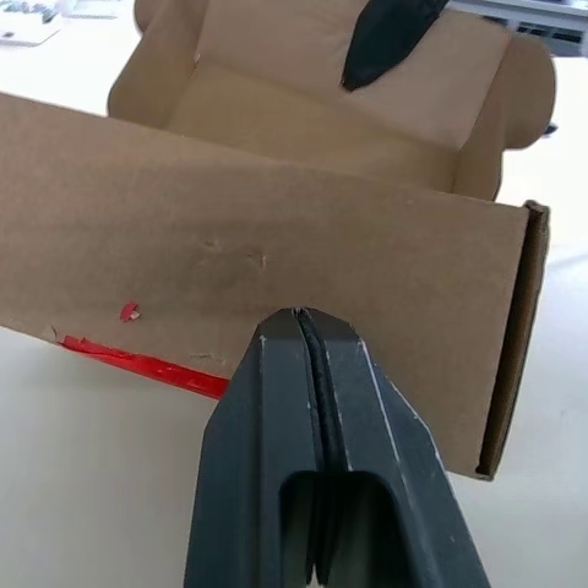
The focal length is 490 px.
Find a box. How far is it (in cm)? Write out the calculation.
Location: (59, 217)
Edges: (192, 372), (260, 157)
Apparent span = √((260 − 192)² + (372 − 157)²) = 225 px
Actual span ≈ 5.2 cm
Distance = focal length × actual span ÷ apparent span = 490 × 5.2 ÷ 225 = 11.3 cm
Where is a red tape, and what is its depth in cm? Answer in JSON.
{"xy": [153, 368], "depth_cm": 10.9}
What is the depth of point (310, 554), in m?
0.061
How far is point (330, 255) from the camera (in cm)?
10.7
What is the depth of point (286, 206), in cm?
11.0
